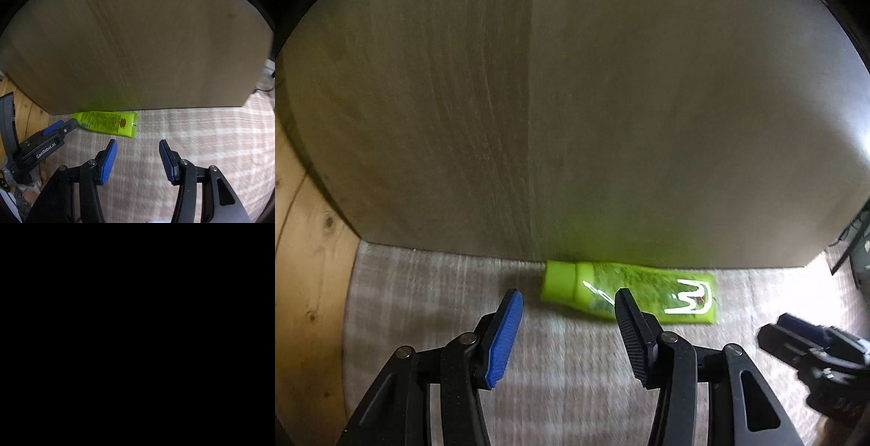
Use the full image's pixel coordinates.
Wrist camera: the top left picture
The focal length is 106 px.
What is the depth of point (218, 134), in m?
0.13
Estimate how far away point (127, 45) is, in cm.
9.4
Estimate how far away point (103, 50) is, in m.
0.10
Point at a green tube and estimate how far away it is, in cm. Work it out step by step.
Location: (106, 123)
Edges: (103, 133), (105, 111)
Apparent size = √((105 − 103)² + (133 − 111)²) = 22 px
Real size ≈ 4.2 cm
Depth = focal length × real size / apparent size = 106 × 4.2 / 22 = 20.2 cm
